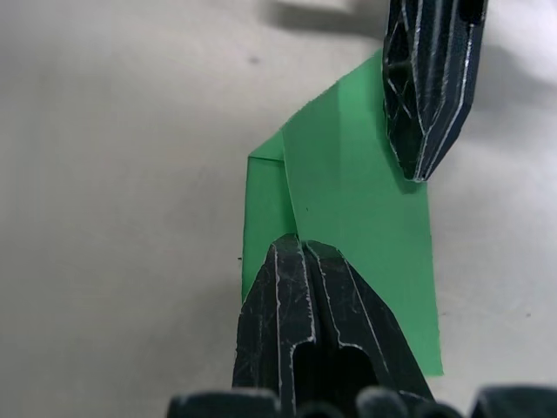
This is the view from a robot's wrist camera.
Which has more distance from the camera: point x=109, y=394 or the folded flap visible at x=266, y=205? folded flap visible at x=266, y=205
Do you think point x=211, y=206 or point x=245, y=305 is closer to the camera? point x=245, y=305
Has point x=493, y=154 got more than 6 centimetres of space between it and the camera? yes
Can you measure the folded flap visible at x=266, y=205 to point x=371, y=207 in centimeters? 3.7
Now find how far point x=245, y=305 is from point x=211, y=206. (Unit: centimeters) 4.1
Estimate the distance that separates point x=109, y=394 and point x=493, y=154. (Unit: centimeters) 15.3
